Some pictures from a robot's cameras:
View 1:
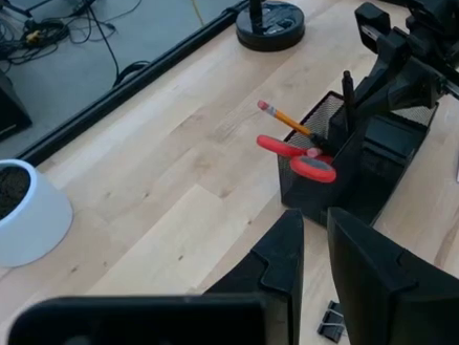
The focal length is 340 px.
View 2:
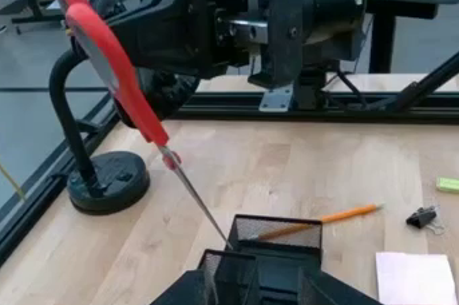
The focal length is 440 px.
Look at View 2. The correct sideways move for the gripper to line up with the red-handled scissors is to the left.
